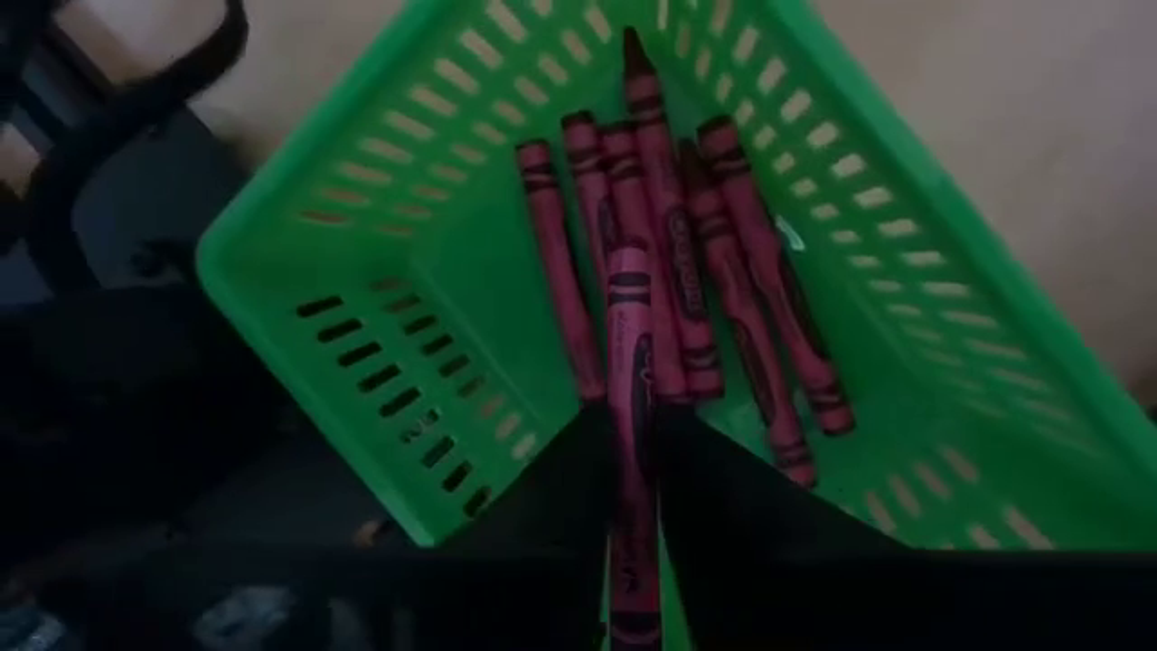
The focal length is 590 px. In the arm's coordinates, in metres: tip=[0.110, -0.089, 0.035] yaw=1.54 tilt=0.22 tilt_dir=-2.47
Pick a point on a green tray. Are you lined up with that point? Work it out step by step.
Green tray: at (364, 272)
Where the gripper would land: (636, 433)
Gap right in the picture ≈ -0.072 m
Gap up in the picture ≈ 0.027 m
Picture right, in the arm's axes = (cos(yaw), sin(yaw)) = (cos(1.54), sin(1.54)) = (0.031, 1.000)
Picture up, in the arm's axes = (-sin(yaw), cos(yaw)) = (-1.000, 0.031)
Move = gap right * picture right + gap up * picture up = -0.072 * (0.031, 1.000) + 0.027 * (-1.000, 0.031) = (-0.029, -0.071) m
New position = tip + move = (0.110, -0.089) + (-0.029, -0.071) = (0.081, -0.160) m
Length of the move = sqrt((-0.029)^2 + (-0.071)^2) = 0.077 m
Lined up (within 0.02 m)? 0.077 >= 0.02, so no
